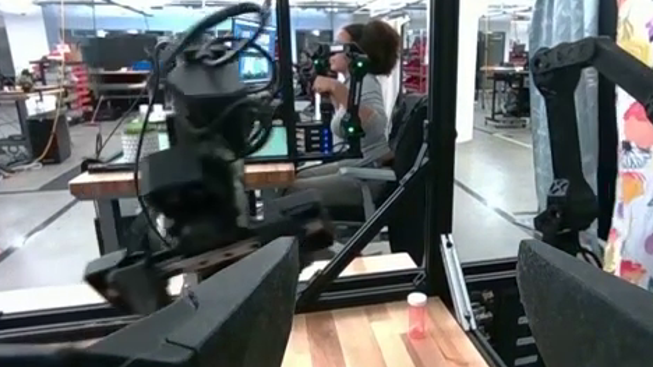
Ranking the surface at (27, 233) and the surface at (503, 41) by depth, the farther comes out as the surface at (503, 41).
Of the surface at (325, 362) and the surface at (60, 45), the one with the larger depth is the surface at (60, 45).
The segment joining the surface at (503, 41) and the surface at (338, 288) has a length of 5.377 metres.
